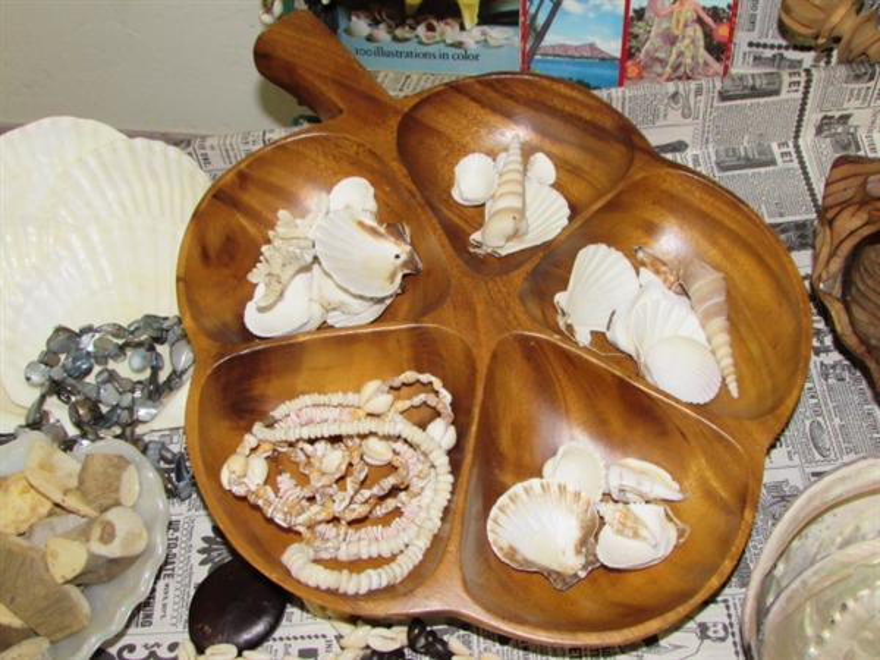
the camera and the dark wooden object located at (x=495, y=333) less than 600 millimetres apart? No.
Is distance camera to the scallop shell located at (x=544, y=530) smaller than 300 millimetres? No.
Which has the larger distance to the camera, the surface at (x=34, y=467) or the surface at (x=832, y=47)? The surface at (x=832, y=47) is the farther one.
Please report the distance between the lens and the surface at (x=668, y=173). The depth is 832 millimetres.
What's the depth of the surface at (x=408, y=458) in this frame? Close to 792 millimetres.
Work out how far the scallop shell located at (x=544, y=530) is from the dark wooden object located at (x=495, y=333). It comes to 110 millimetres.
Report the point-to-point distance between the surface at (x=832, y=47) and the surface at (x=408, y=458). Straight line: 419 millimetres.
